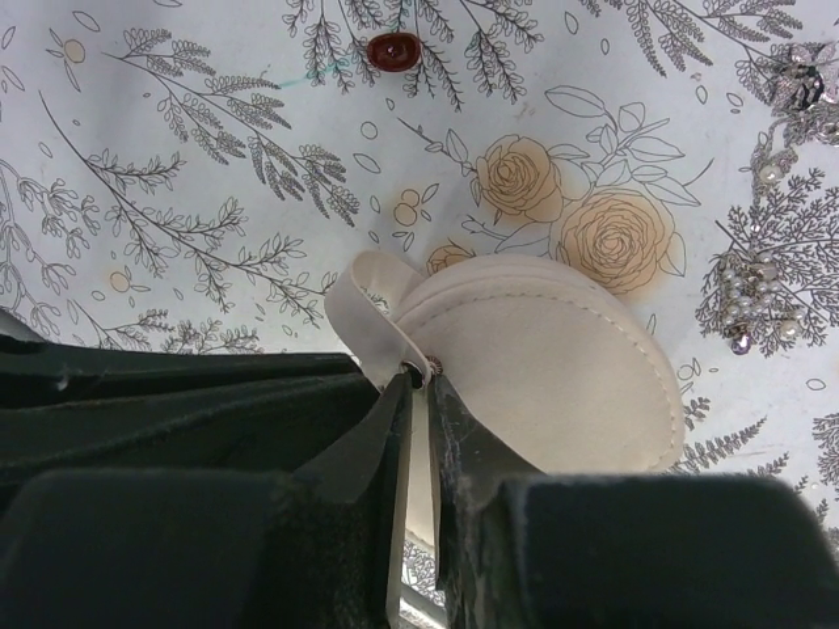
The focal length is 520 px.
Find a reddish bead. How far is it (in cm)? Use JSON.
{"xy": [395, 51], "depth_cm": 16.8}
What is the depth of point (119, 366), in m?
0.115
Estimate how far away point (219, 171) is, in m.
0.197
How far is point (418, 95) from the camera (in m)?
0.177
